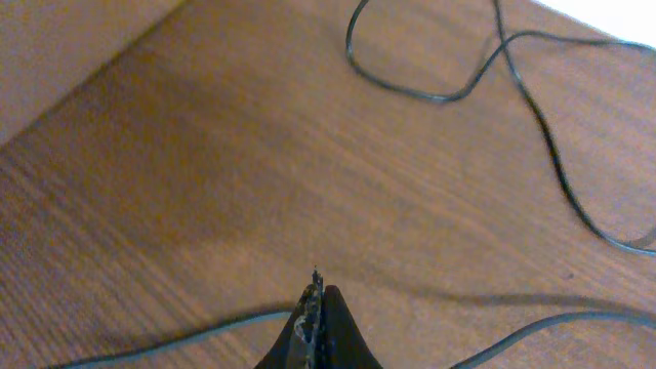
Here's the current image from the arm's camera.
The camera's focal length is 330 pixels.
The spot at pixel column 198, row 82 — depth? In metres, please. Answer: approx. 0.219 m
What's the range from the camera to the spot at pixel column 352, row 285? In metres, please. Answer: approx. 0.177 m
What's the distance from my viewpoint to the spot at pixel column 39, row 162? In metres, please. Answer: approx. 0.184 m
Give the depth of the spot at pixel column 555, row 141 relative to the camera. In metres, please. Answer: approx. 0.236 m
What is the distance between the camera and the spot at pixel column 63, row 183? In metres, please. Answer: approx. 0.180 m
